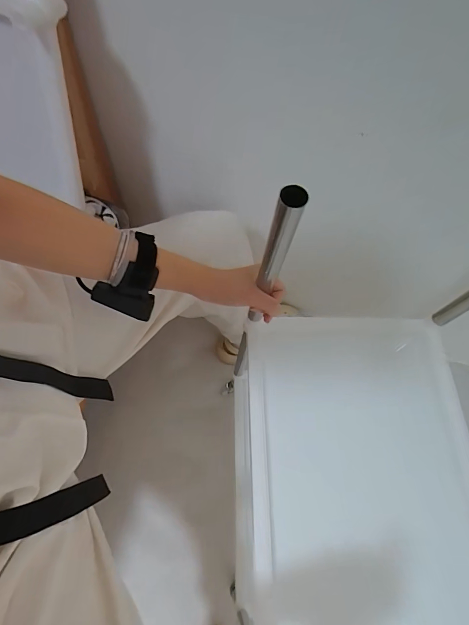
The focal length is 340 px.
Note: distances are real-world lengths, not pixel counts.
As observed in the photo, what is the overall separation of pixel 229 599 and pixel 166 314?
2.117 ft

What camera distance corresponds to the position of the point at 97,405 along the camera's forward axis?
0.846m

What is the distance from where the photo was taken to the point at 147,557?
750 millimetres

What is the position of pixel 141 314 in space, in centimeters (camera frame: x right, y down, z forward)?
(-11.1, 0.2, 40.7)

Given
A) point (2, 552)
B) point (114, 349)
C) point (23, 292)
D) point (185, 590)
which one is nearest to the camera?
point (2, 552)

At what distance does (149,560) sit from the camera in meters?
0.749

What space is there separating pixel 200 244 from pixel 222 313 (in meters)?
0.140

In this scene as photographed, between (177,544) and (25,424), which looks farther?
(177,544)

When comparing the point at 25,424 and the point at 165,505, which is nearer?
the point at 25,424

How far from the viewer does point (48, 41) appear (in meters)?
0.367

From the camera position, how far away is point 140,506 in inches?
30.93

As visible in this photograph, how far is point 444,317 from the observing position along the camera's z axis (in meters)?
0.495

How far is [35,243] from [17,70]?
25.8cm

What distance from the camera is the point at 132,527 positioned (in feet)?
2.514

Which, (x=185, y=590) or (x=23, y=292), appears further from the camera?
(x=185, y=590)

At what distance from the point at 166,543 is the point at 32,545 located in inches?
20.41

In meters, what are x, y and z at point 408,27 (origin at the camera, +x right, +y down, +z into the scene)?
(0.172, -0.281, 0.337)

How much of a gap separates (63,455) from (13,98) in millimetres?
434

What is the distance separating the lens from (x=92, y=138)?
0.528 meters

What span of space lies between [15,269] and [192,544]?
27.97 inches

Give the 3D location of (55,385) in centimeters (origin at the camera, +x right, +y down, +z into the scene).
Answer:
(-20.0, 8.2, 38.1)

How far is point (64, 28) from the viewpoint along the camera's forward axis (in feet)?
1.340

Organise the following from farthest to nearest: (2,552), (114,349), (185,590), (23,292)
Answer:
(185,590), (114,349), (23,292), (2,552)
